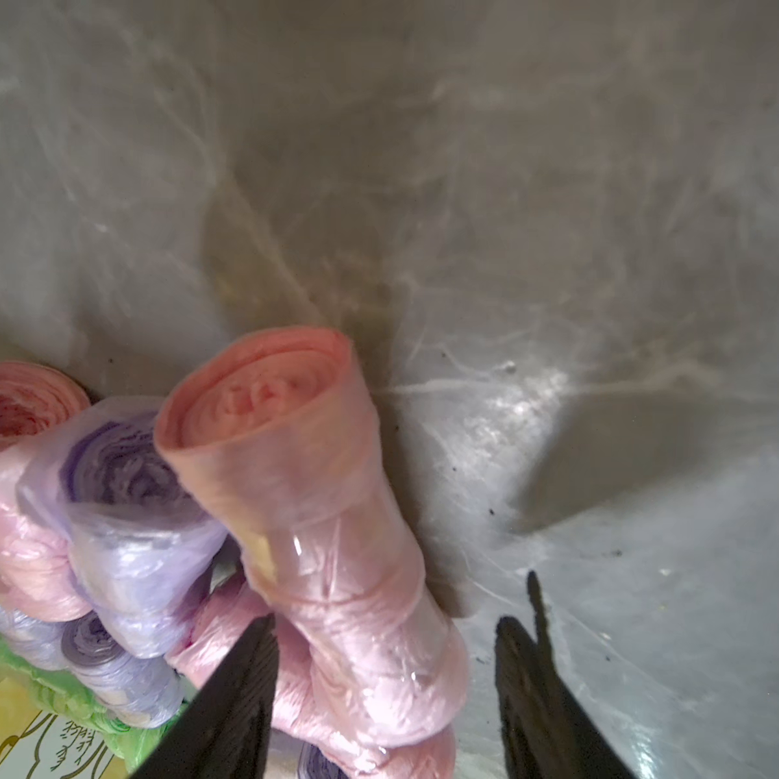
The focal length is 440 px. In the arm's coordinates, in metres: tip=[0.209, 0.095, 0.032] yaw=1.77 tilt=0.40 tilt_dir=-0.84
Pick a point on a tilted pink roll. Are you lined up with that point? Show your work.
Tilted pink roll: pixel (345, 541)
Spot straight below the gripper: (378, 641)
Offset right in the picture ≈ -0.007 m
Offset up in the picture ≈ 0.028 m
Picture right, in the arm's axes = (cos(yaw), sin(yaw)) = (cos(1.77), sin(1.77)) = (-0.198, 0.980)
Picture up, in the arm's axes = (-sin(yaw), cos(yaw)) = (-0.980, -0.198)
Move = offset right · picture right + offset up · picture up = -0.007 · (-0.198, 0.980) + 0.028 · (-0.980, -0.198) = (-0.026, -0.012) m
New position = tip + move = (0.209, 0.095) + (-0.026, -0.012) = (0.183, 0.083) m
Distance to move = √((-0.026)² + (-0.012)²) = 0.029 m
Lined up (within 0.02 m)? 0.029 ≥ 0.02, so no
